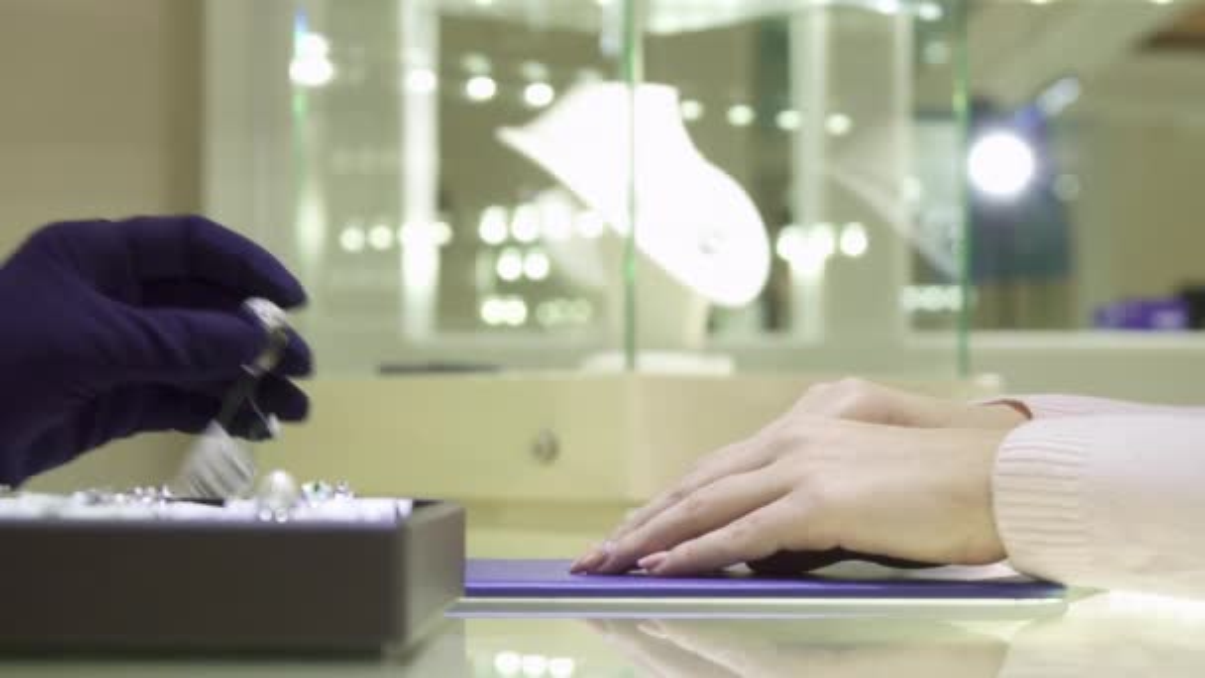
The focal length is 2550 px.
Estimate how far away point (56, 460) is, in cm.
107.3
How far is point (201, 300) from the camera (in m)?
0.981
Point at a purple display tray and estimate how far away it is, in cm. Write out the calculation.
Pixel: (720, 583)
Endpoints: (464, 577), (1059, 589)
Apparent span = √((1059 - 464)² + (589 - 577)²) = 595 px
True span ≈ 24.5 cm
Distance from the camera = focal length × true span / apparent span = 2550 × 24.5 / 595 = 105.0 cm
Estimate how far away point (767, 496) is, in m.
1.104
